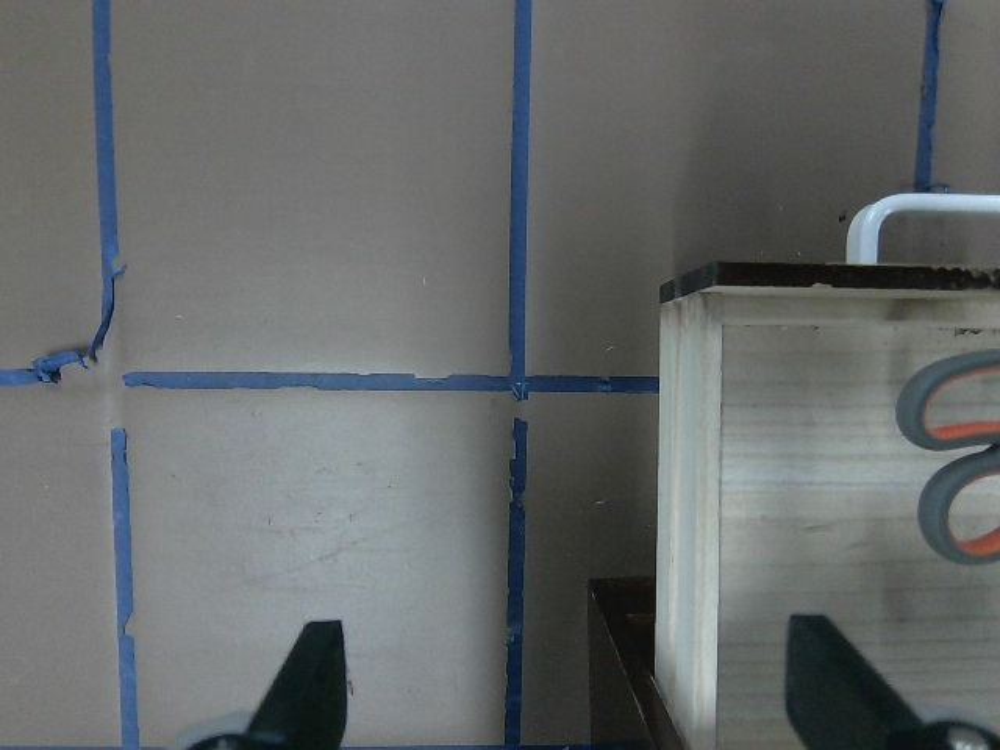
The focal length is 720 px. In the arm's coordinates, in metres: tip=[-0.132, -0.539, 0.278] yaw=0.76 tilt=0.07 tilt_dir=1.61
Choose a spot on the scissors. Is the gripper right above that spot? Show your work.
Scissors: pixel (966, 469)
Spot straight below the gripper: (505, 444)
Gap right in the picture ≈ 0.206 m
Gap up in the picture ≈ 0.000 m
Picture right, in the arm's axes = (cos(yaw), sin(yaw)) = (cos(0.76), sin(0.76)) = (0.725, 0.689)
Picture up, in the arm's axes = (-sin(yaw), cos(yaw)) = (-0.689, 0.725)
Move = gap right × picture right + gap up × picture up = 0.206 × (0.725, 0.689) + 0.000 × (-0.689, 0.725) = (0.149, 0.142) m
Goal = tip + move = (-0.132, -0.539) + (0.149, 0.142) = (0.017, -0.397) m
Distance to move = √(0.149² + 0.142²) = 0.206 m
Lined up (within 0.02 m)? 0.206 ≥ 0.02, so no
